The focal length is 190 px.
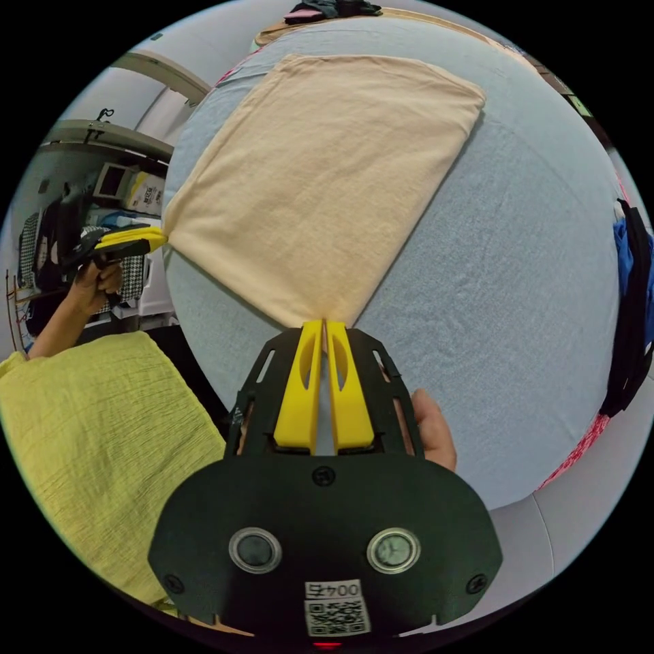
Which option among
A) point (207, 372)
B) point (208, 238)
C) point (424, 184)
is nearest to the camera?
point (424, 184)

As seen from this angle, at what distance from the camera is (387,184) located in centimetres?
15.9

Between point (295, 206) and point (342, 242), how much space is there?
0.069 m

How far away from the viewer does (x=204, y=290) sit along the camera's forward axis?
25.9 cm

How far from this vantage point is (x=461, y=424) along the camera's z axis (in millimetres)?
214

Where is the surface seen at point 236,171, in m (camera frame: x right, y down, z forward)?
(-0.122, -0.213, 0.181)

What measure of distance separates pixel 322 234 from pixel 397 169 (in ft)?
0.367

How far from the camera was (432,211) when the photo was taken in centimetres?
17.0

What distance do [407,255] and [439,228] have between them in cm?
5.0

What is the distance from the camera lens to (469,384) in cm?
20.1

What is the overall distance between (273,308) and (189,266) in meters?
0.193

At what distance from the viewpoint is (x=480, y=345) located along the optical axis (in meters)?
0.188

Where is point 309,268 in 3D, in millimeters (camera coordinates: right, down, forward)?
(-20, -70, 200)

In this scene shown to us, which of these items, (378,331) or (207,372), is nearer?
(378,331)

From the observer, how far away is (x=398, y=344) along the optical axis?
21.2 cm

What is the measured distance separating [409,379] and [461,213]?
20.9 centimetres

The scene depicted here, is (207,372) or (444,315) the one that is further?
(207,372)

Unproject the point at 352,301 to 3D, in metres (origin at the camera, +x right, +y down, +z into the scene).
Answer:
(0.026, -0.033, 0.200)

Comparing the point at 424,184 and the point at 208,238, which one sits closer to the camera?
the point at 424,184

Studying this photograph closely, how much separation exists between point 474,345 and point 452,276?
0.088 metres

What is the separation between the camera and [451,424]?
0.218 metres

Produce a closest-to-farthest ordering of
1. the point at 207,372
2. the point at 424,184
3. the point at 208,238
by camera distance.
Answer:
the point at 424,184
the point at 208,238
the point at 207,372

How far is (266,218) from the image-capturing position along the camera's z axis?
0.624 ft
